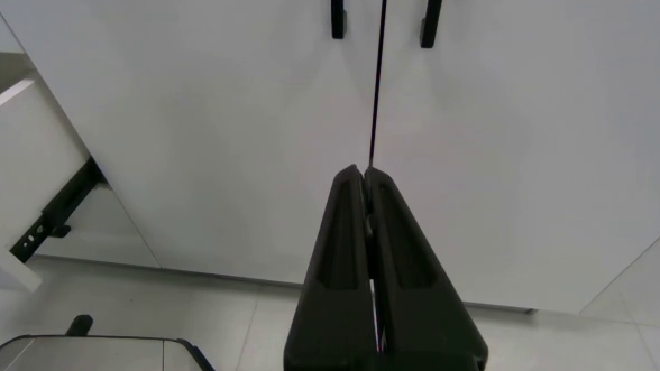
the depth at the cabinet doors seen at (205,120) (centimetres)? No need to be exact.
The cabinet doors seen at (205,120) sits about 44 centimetres away.
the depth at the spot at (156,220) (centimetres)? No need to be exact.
The spot at (156,220) sits about 62 centimetres away.
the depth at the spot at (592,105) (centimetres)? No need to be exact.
The spot at (592,105) sits about 35 centimetres away.
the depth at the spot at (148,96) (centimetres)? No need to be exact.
The spot at (148,96) sits about 42 centimetres away.
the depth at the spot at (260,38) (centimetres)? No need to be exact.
The spot at (260,38) sits about 35 centimetres away.
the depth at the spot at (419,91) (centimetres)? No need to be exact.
The spot at (419,91) sits about 37 centimetres away.
